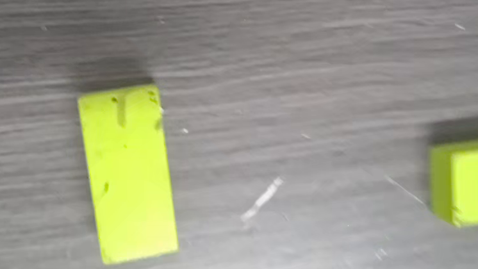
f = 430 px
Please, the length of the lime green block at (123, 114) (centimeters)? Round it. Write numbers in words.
Six centimetres.
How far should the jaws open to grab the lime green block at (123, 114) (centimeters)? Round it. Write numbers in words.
Three centimetres.
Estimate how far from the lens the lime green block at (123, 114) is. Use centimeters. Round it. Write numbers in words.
Sixteen centimetres.
